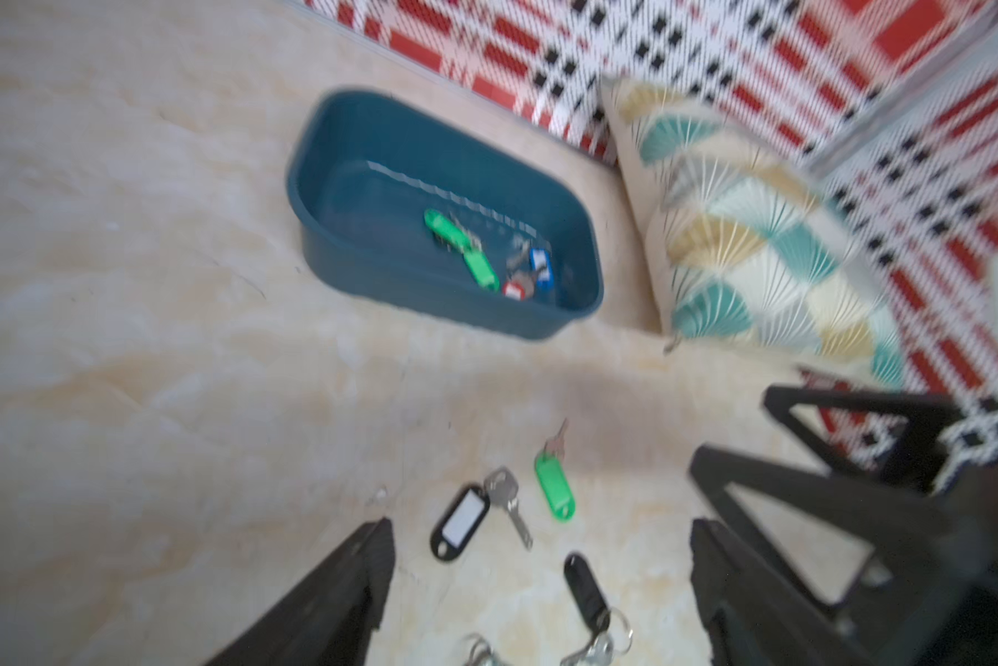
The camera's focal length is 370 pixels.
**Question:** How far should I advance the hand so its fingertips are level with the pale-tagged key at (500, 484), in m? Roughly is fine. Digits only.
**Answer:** 0.13

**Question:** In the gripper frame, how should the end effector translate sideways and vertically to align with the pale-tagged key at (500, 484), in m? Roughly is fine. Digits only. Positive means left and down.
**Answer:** 0.03, 0.13

